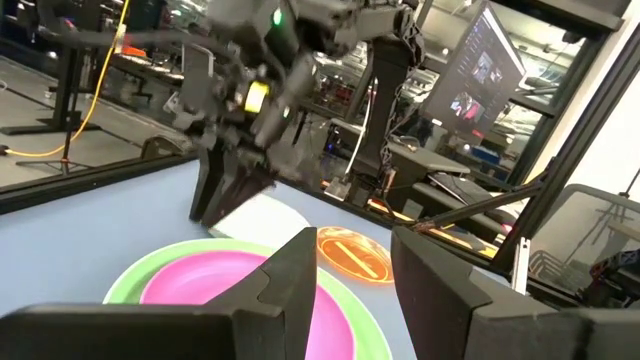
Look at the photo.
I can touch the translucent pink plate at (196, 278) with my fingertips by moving 5.3 inches to the left, 5.6 inches down and 6.7 inches forward.
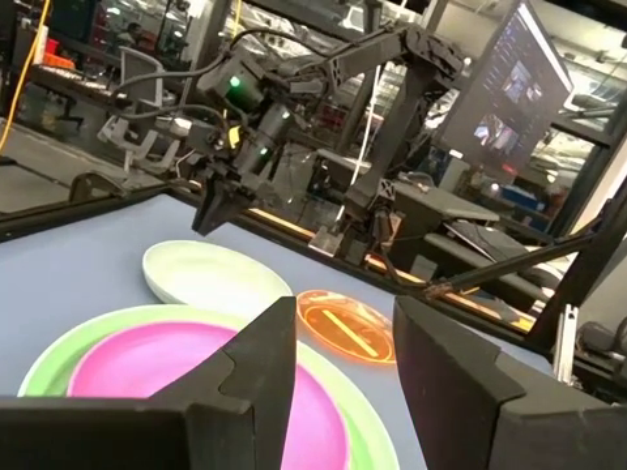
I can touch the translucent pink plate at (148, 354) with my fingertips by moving 5.2 inches to the left, 5.5 inches down and 7.0 inches forward.
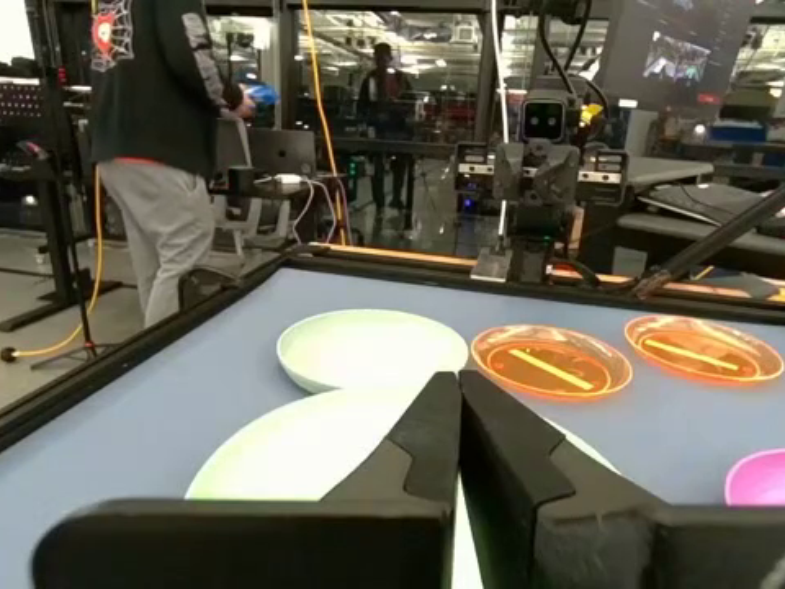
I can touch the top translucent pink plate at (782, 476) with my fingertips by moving 9.6 inches to the right, 7.0 inches down and 7.7 inches forward.
